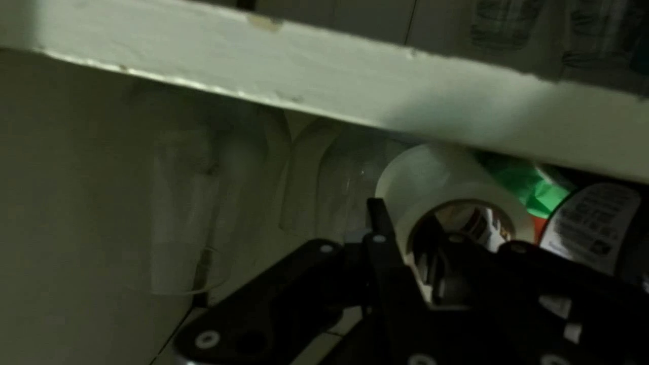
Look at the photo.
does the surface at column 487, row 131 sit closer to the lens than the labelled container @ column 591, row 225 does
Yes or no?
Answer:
yes
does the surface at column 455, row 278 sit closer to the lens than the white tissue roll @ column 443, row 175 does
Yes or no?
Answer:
yes
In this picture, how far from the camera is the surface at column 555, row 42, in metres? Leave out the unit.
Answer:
0.356
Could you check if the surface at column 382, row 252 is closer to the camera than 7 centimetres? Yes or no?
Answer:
no
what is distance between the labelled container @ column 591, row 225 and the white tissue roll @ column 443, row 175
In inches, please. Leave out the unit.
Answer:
2.1
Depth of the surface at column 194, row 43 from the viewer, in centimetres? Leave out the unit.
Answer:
9.3
